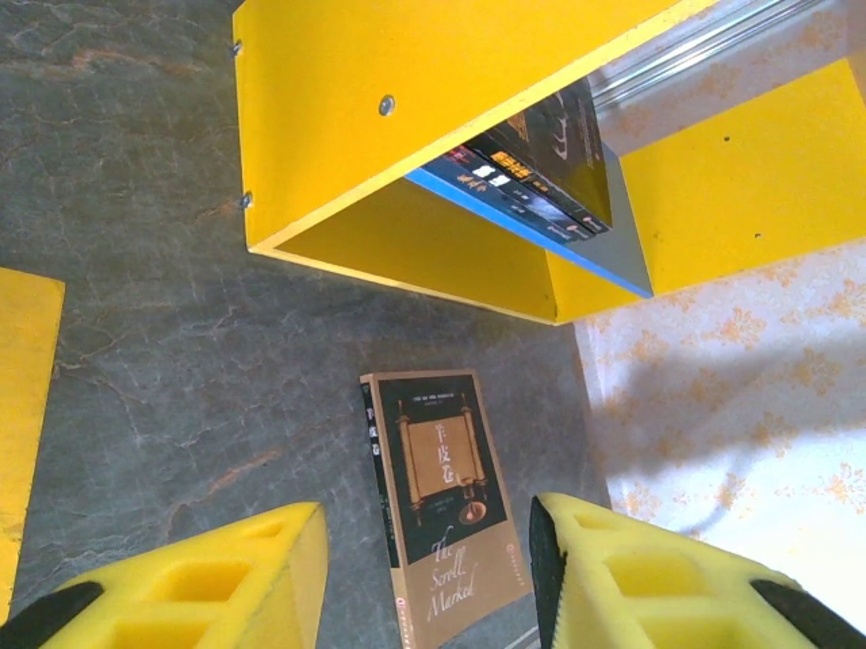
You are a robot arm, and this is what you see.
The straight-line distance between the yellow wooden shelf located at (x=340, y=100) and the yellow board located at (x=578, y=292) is 50.9 centimetres.
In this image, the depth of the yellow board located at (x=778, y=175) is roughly 60.4 centimetres.
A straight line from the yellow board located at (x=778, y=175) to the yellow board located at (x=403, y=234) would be 44.6 centimetres long.
